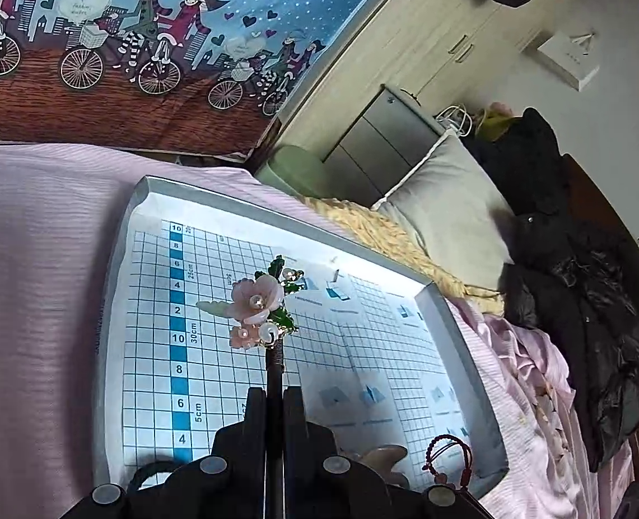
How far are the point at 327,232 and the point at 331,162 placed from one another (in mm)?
896

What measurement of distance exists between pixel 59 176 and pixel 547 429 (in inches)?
27.62

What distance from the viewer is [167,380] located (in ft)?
0.535

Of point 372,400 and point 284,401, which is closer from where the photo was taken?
point 284,401

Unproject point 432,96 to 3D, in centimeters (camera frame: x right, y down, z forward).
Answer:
(42.8, -60.7, 112.0)

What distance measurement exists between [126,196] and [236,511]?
9.21 inches

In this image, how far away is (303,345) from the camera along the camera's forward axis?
246 millimetres

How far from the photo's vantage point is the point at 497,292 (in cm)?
66.4

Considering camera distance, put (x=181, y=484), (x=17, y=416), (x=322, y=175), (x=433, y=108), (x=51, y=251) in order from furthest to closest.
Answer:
(x=433, y=108) > (x=322, y=175) > (x=51, y=251) > (x=17, y=416) > (x=181, y=484)

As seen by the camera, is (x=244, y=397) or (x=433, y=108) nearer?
(x=244, y=397)

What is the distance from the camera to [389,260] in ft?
1.209

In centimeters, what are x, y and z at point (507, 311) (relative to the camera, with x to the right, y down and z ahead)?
(40.0, 9.4, 64.2)

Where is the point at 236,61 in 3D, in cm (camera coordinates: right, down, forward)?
(-17.2, -46.6, 68.9)

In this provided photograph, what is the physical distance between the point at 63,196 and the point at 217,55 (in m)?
0.617

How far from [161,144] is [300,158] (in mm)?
408

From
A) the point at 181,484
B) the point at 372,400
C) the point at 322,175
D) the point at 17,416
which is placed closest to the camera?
the point at 181,484

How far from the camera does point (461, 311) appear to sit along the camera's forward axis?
1.791ft

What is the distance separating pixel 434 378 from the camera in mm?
335

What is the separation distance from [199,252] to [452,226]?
0.582 meters

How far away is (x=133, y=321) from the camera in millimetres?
173

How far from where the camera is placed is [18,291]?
13.0 centimetres

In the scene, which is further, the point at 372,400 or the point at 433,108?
the point at 433,108

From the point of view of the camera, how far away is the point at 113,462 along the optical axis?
111mm
